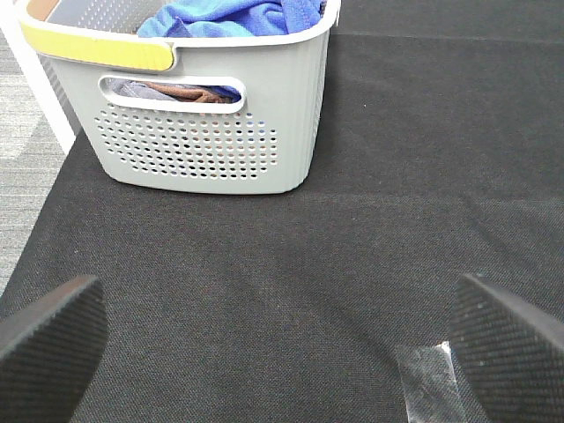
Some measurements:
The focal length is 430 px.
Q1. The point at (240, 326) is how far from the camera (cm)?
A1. approximately 37.7 centimetres

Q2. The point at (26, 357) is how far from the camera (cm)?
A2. approximately 8.5 centimetres

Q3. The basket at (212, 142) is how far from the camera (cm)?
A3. approximately 40.4 centimetres

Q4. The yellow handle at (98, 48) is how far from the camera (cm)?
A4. approximately 33.0 centimetres

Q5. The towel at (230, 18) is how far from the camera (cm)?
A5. approximately 58.5 centimetres

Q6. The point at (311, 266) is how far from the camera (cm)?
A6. approximately 41.5 centimetres

